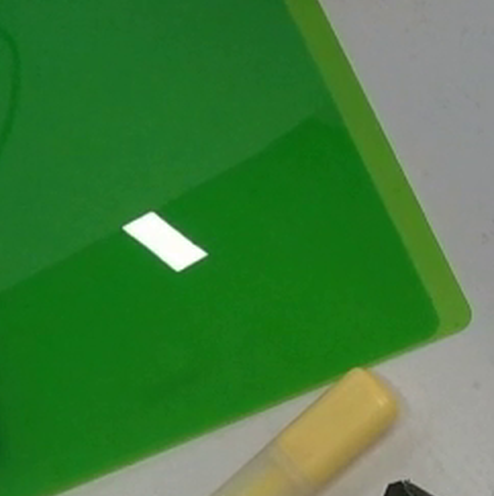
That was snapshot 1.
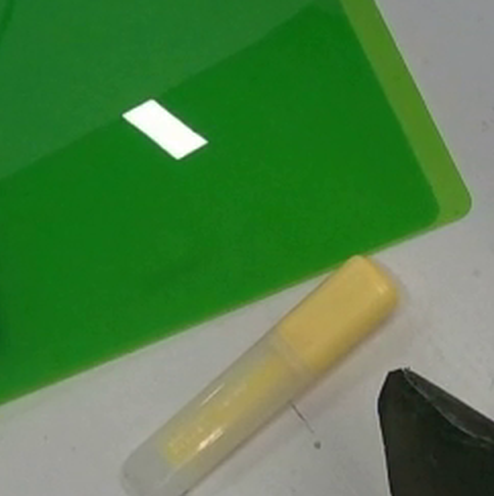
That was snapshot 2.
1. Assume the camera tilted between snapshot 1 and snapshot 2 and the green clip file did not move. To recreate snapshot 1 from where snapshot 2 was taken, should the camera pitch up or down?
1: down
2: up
2
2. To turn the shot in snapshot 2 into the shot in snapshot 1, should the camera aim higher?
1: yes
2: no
1
